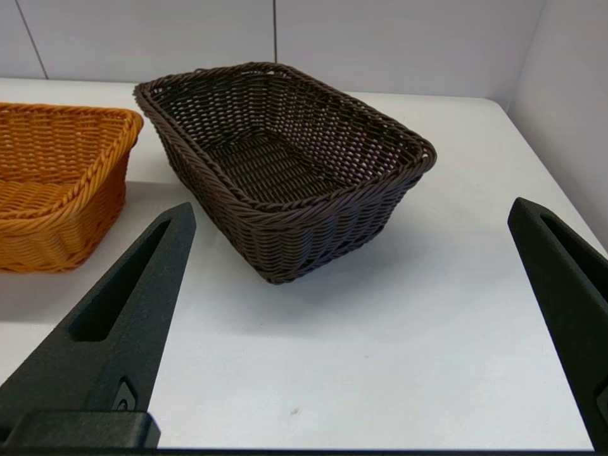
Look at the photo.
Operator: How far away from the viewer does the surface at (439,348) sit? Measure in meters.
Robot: Depth: 0.300 m.
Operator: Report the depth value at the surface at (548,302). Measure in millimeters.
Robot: 100 mm.
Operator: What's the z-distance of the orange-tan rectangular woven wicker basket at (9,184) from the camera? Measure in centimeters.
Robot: Around 44.8 cm.
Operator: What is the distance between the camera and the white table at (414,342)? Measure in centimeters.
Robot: Estimated at 30.4 cm.
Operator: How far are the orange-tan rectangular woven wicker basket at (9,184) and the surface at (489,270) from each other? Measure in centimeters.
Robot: They're about 50.1 cm apart.
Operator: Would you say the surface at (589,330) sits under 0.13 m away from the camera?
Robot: Yes.
